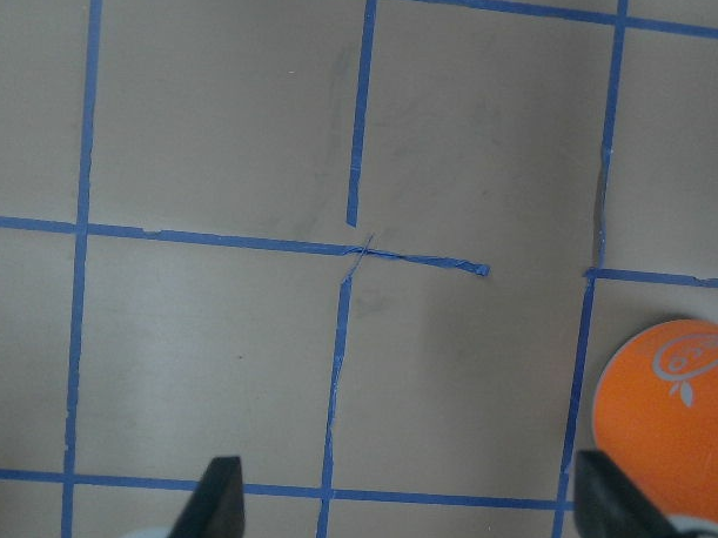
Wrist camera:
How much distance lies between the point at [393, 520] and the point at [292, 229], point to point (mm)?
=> 303 millimeters
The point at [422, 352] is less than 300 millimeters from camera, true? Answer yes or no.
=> No
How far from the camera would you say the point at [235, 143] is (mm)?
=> 496 millimeters
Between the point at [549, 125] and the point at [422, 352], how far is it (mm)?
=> 246 millimeters
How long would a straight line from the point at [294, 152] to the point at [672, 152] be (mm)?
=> 360 millimeters
